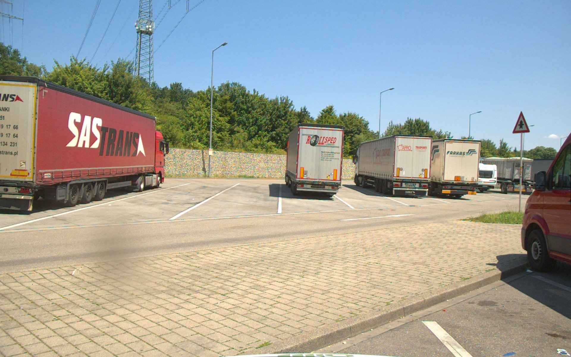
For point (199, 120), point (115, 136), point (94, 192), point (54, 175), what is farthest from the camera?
point (199, 120)

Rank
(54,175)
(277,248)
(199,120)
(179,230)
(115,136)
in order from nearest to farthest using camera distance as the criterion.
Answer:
(277,248)
(179,230)
(54,175)
(115,136)
(199,120)

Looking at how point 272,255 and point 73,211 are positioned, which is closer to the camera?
point 272,255

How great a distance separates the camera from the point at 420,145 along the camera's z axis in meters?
32.1

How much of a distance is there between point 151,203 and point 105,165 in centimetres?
249

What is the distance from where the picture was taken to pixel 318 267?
720cm

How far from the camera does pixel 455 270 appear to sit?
24.5ft

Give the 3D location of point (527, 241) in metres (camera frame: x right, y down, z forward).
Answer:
(4.26, 1.12, 8.62)

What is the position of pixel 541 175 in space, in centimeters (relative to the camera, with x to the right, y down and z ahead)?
(408, 0, 780)

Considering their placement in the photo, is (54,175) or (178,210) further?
(178,210)

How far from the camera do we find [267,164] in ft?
179

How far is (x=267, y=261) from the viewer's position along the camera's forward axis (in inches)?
300

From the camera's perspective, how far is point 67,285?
580cm

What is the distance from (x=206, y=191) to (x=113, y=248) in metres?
19.2

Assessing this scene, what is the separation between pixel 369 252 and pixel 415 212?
11871 mm

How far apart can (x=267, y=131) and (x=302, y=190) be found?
28.8m

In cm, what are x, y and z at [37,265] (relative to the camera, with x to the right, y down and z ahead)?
(-386, 130, 733)

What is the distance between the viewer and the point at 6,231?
39.2ft

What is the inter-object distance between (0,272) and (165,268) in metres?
2.31

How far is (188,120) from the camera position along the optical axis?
51.5m

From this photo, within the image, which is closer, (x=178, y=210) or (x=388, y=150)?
(x=178, y=210)

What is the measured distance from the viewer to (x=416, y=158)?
3212cm

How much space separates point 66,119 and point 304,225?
9.06 m
